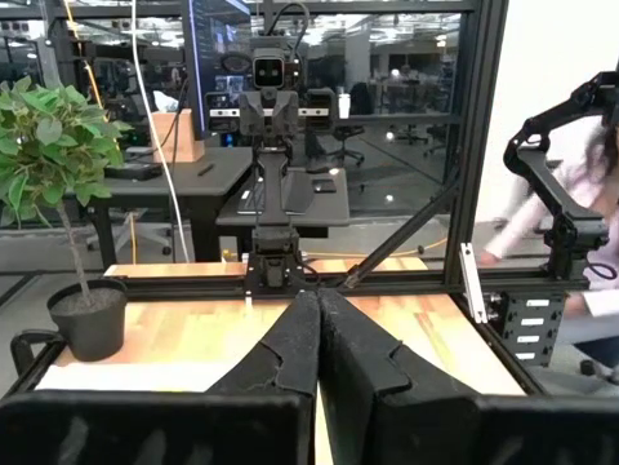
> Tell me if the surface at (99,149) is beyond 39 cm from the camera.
yes
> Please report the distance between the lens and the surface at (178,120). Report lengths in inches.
approximately 48.3 in
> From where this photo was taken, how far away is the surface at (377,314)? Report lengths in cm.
approximately 78.4 cm
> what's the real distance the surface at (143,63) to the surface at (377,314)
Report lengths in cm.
approximately 92.7 cm
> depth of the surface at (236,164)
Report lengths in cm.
approximately 129.4 cm
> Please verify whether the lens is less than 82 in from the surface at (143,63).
yes
